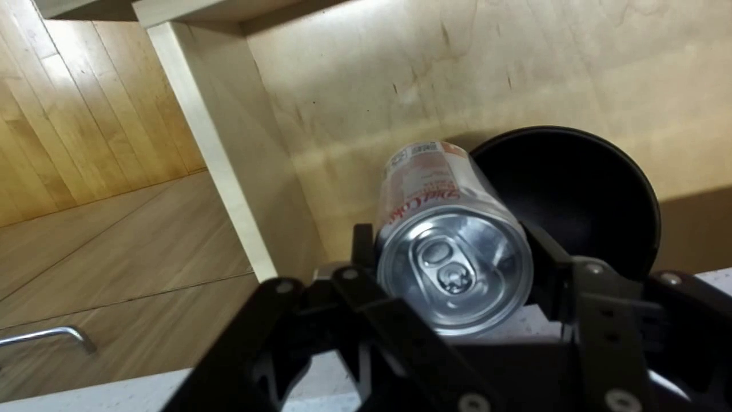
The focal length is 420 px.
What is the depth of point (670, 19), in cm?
24.6
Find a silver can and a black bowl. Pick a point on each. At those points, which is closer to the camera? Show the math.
Silver can: at (456, 266), depth ≈ 14.6 cm
Black bowl: at (570, 183), depth ≈ 24.7 cm
Compare the depths: 14.6 < 24.7
Closer to the camera: silver can
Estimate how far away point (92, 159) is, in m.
1.098
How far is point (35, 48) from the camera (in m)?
1.016
